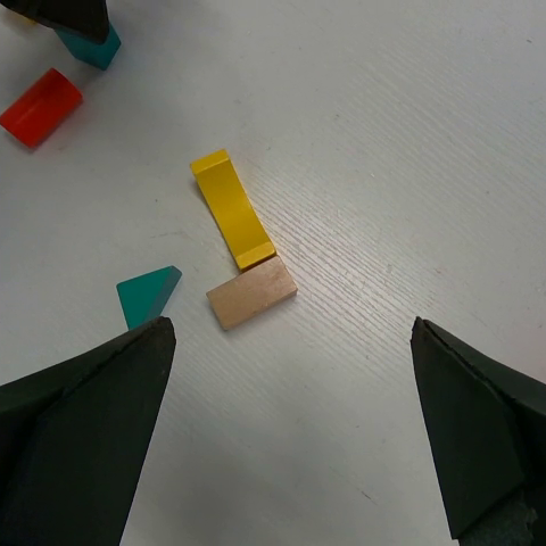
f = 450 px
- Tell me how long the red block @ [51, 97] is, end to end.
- It comes to about 49mm.
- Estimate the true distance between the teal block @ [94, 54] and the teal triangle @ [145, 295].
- 169mm
